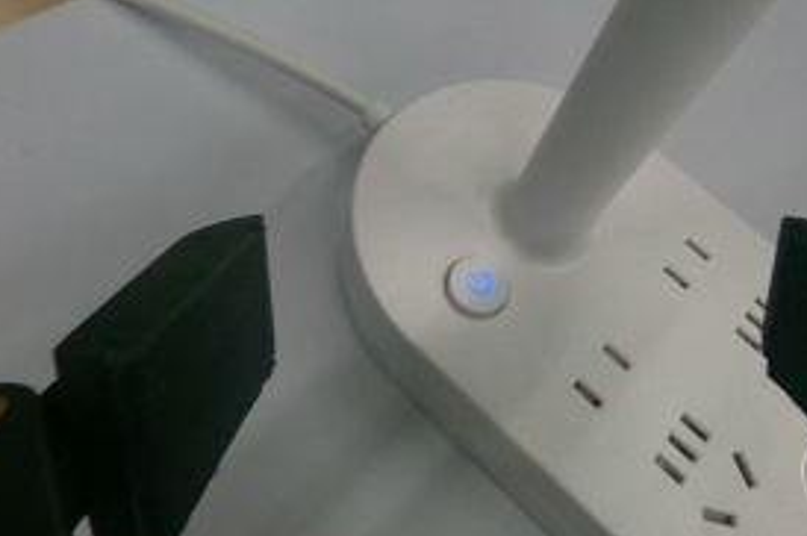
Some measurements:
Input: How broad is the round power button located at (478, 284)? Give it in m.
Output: Around 0.016 m, I'd say.
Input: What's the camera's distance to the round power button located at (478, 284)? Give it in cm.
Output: The camera is 15.6 cm from the round power button located at (478, 284).
